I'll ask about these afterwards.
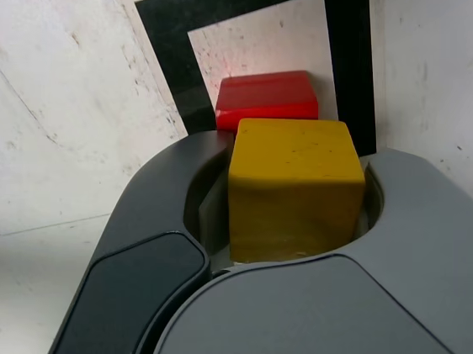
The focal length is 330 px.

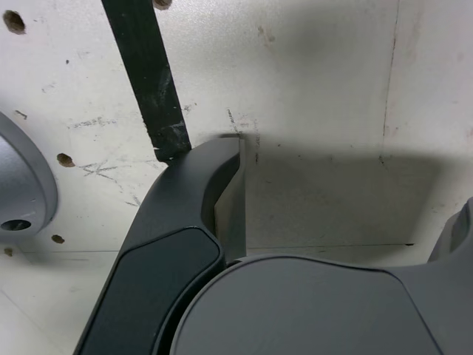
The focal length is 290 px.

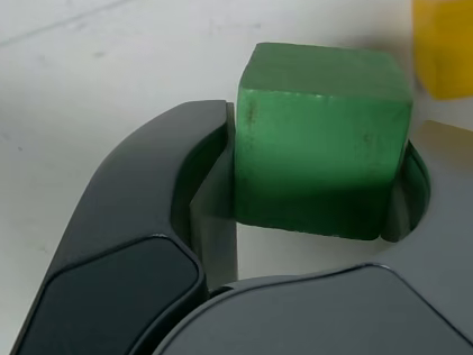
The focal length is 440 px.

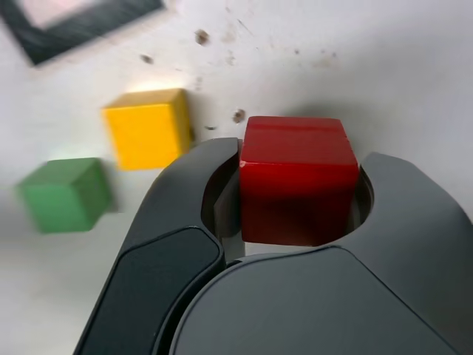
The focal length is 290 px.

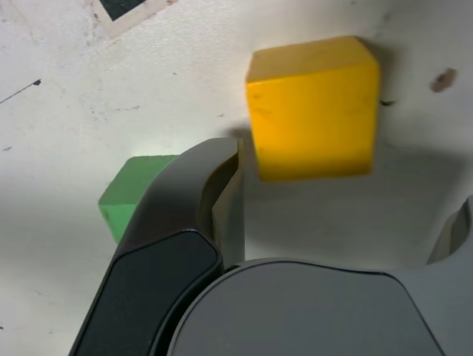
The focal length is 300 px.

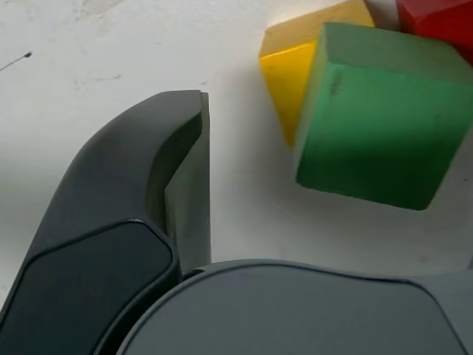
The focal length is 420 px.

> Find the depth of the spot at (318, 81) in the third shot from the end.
It's about 18.9 centimetres away.
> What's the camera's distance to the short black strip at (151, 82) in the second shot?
Close to 12.8 centimetres.
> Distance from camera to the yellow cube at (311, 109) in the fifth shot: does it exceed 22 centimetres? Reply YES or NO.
NO
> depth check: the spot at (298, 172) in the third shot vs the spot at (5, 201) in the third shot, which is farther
The spot at (5, 201) in the third shot is the farther one.
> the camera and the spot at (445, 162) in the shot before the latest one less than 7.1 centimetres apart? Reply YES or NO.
NO
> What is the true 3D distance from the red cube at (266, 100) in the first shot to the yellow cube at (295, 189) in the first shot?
Roughly 5.0 centimetres.
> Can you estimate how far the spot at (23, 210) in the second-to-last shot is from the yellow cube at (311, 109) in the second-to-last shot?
20.3 centimetres
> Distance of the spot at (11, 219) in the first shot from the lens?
About 21.9 centimetres.
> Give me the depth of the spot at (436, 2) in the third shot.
It's about 17.2 centimetres away.
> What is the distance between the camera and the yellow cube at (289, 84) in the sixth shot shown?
I'd estimate 15.5 centimetres.
